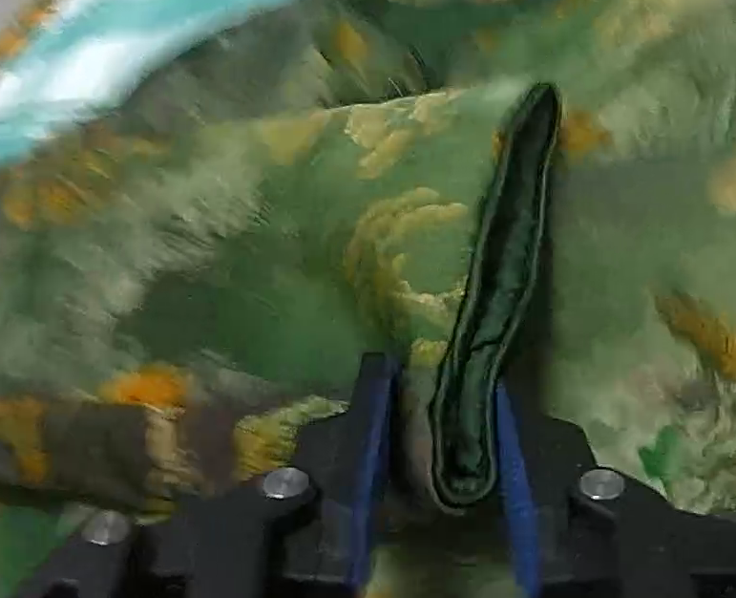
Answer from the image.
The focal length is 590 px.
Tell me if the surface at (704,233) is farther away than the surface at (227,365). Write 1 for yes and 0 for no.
0

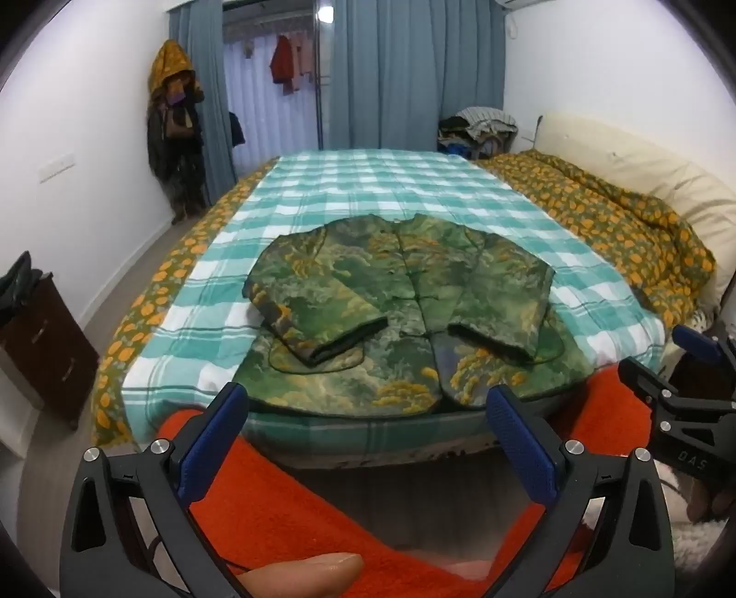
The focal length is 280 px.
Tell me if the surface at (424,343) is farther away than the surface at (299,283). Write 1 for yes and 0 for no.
0

